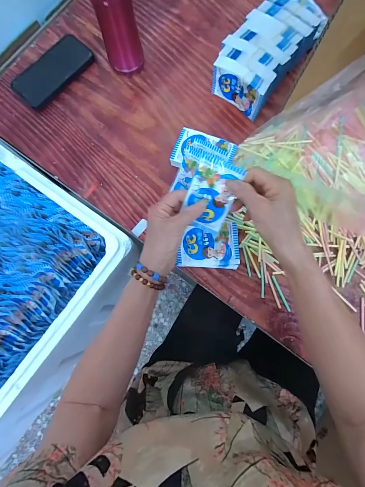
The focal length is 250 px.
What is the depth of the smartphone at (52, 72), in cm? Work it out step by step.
Edge pixels: (22, 100), (85, 44)
Physical size across the line of sight ≈ 16.8 cm
Apparent size = √((85 − 22)² + (100 − 44)²) = 84 px
Distance from the camera = focal length × physical size / apparent size = 250 × 16.8 / 84 = 50.0 cm
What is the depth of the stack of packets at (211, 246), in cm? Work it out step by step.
Edge pixels: (177, 252), (239, 252)
Physical size across the line of sight ≈ 10.8 cm
Apparent size = 239 − 177 = 62 px
Distance from the camera = focal length × physical size / apparent size = 250 × 10.8 / 62 = 43.5 cm
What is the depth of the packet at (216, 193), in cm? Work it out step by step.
Edge pixels: (223, 160), (194, 225)
Physical size across the line of sight ≈ 10.1 cm
Apparent size = √((223 − 194)² + (225 − 160)²) = 71 px
Distance from the camera = focal length × physical size / apparent size = 250 × 10.1 / 71 = 35.6 cm
